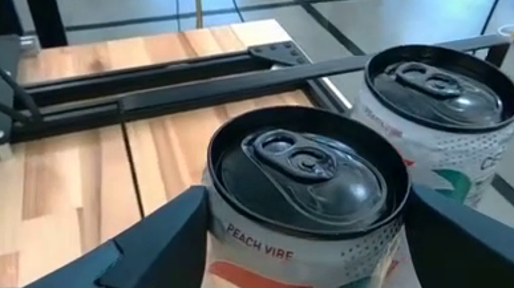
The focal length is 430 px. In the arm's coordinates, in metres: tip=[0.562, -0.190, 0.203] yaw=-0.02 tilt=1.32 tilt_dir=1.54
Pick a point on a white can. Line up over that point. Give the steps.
White can: pixel (308, 232)
Where the gripper would land: (312, 200)
Gap right in the image ≈ -0.003 m
Gap up in the image ≈ -0.015 m
Image right, in the arm's axes = (cos(yaw), sin(yaw)) = (cos(-0.02), sin(-0.02)) = (1.000, -0.020)
Image up, in the arm's axes = (-sin(yaw), cos(yaw)) = (0.020, 1.000)
Move = gap right × image right + gap up × image up = -0.003 × (1.000, -0.020) + (-0.015) × (0.020, 1.000) = (-0.003, -0.015) m
Target = tip + move = (0.562, -0.190) + (-0.003, -0.015) = (0.559, -0.205) m
Length of the move = √((-0.003)² + (-0.015)²) = 0.015 m
Lined up before moving (within 0.02 m)? 0.015 < 0.02, so yes
